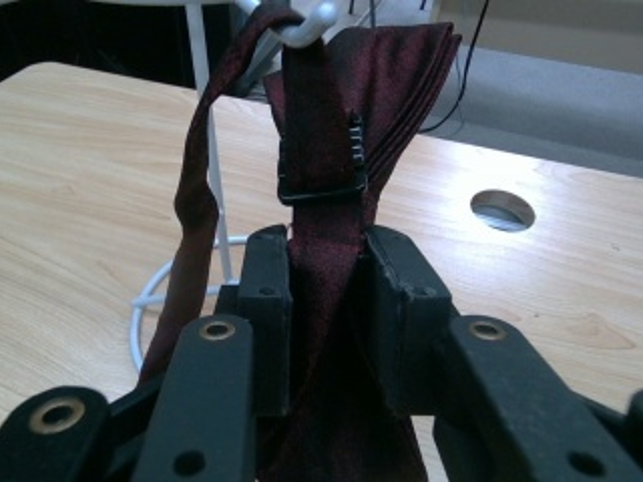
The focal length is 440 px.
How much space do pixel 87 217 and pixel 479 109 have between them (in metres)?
1.789

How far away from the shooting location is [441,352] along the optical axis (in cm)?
7.4

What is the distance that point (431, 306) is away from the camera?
75 mm

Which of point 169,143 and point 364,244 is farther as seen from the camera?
point 169,143

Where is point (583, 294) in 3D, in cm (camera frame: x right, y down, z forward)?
(17.7, 3.6, 30.8)

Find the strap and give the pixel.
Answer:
(193, 189)

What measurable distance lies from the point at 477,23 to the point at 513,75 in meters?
0.843

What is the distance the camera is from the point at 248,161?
389 millimetres

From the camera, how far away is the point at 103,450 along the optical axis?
0.180 ft

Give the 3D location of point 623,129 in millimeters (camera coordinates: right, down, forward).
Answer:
(1151, -427, 1744)

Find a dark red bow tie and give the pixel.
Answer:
(338, 129)

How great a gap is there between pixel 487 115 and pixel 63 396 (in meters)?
1.948

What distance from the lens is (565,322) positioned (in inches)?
11.49

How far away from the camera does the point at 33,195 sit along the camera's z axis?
0.346m

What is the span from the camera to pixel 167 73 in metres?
1.477

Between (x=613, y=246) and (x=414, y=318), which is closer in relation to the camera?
(x=414, y=318)

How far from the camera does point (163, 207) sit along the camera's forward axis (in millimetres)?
342

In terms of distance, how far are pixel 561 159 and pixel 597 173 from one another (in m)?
1.364

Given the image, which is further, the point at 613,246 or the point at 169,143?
the point at 169,143
